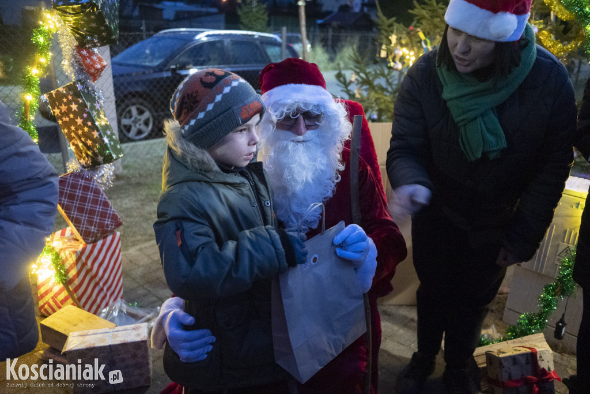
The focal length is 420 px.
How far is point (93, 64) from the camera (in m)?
2.975
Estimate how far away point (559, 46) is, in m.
2.879
